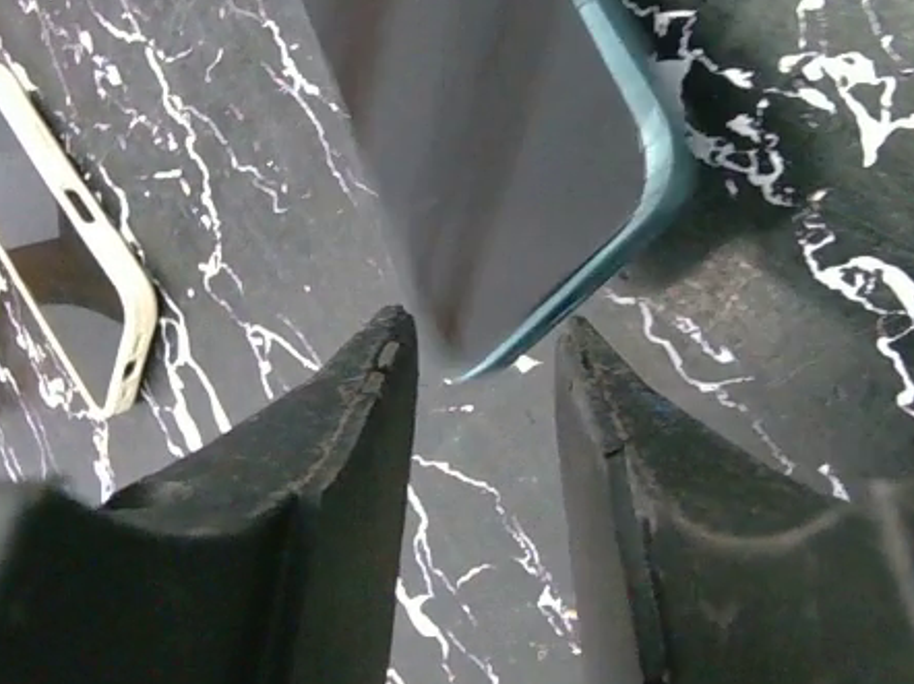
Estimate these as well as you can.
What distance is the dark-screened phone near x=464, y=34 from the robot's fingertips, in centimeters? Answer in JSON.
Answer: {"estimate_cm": 5.4}
